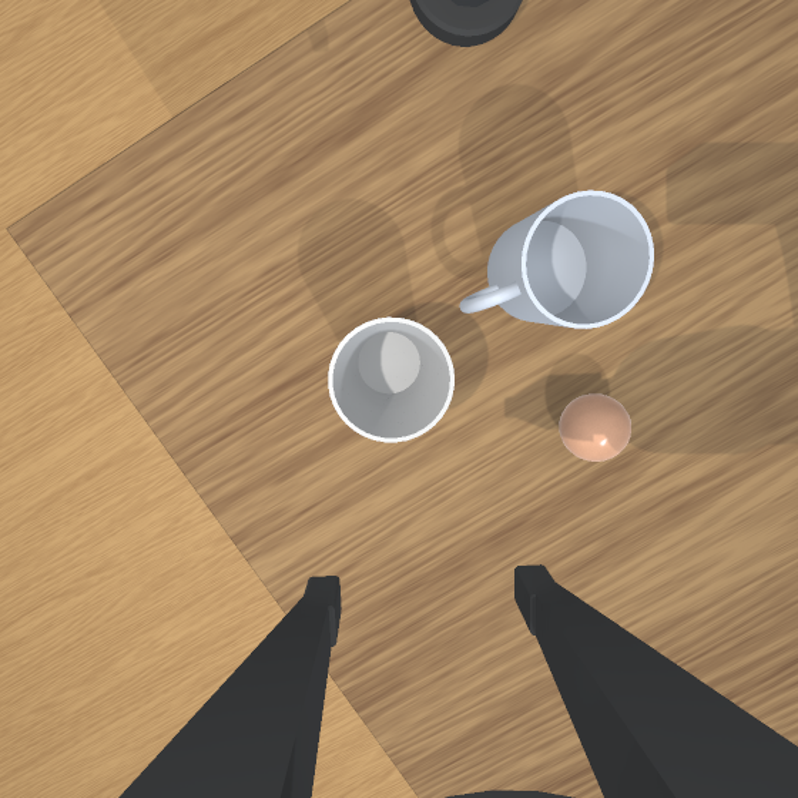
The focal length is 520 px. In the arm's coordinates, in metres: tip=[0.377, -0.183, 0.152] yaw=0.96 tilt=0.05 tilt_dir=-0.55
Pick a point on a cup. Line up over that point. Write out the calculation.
Cup: pixel (391, 379)
Going straight down, the gripper lands at: (401, 424)
Error right in the image: about -0.005 m
Error up in the image: about 0.021 m
Image right, in the arm's axes = (cos(yaw), sin(yaw)) = (cos(0.96), sin(0.96)) = (0.574, 0.819)
Image up, in the arm's axes = (-sin(yaw), cos(yaw)) = (-0.819, 0.574)
Move = error right * image right + error up * image up = -0.005 * (0.574, 0.819) + 0.021 * (-0.819, 0.574) = (-0.020, 0.008) m
Target = tip + move = (0.377, -0.183) + (-0.020, 0.008) = (0.357, -0.175) m
Distance to move = sqrt((-0.020)^2 + 0.008^2) = 0.022 m
Lined up to begin with (within 0.02 m)? 0.022 >= 0.02, so no
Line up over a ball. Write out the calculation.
Ball: pixel (594, 428)
Going straight down, the gripper lands at: (401, 424)
Error right in the image: about 0.154 m
Error up in the image: about -0.017 m
Image right, in the arm's axes = (cos(yaw), sin(yaw)) = (cos(0.96), sin(0.96)) = (0.574, 0.819)
Image up, in the arm's axes = (-sin(yaw), cos(yaw)) = (-0.819, 0.574)
Move = error right * image right + error up * image up = 0.154 * (0.574, 0.819) + (-0.017) * (-0.819, 0.574) = (0.102, 0.116) m
Target = tip + move = (0.377, -0.183) + (0.102, 0.116) = (0.479, -0.067) m
Distance to move = sqrt(0.102^2 + 0.116^2) = 0.154 m
Lined up to begin with (within 0.02 m)? 0.154 >= 0.02, so no
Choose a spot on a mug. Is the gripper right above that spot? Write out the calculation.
Mug: pixel (570, 264)
Going straight down, the gripper lands at: (401, 424)
Error right in the image: about 0.149 m
Error up in the image: about 0.112 m
Image right, in the arm's axes = (cos(yaw), sin(yaw)) = (cos(0.96), sin(0.96)) = (0.574, 0.819)
Image up, in the arm's axes = (-sin(yaw), cos(yaw)) = (-0.819, 0.574)
Move = error right * image right + error up * image up = 0.149 * (0.574, 0.819) + 0.112 * (-0.819, 0.574) = (-0.006, 0.186) m
Target = tip + move = (0.377, -0.183) + (-0.006, 0.186) = (0.371, 0.003) m
Distance to move = sqrt((-0.006)^2 + 0.186^2) = 0.186 m
Lined up (within 0.02 m)? 0.186 >= 0.02, so no
